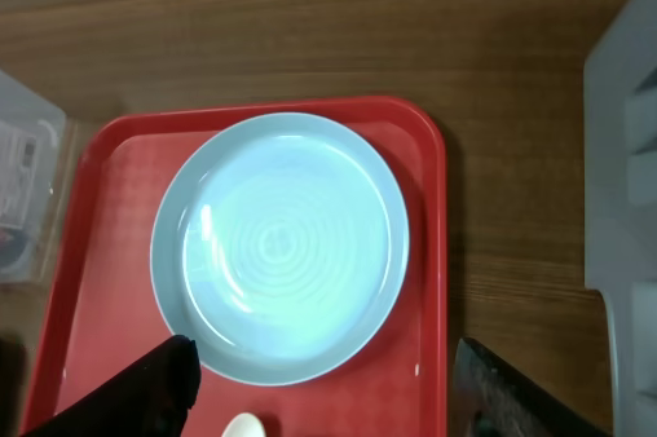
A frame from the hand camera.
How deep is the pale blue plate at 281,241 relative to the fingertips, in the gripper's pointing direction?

19.0 centimeters

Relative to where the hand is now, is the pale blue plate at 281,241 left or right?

left

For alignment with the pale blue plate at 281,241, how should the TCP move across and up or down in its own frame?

3.0 centimeters left, 7.8 centimeters down

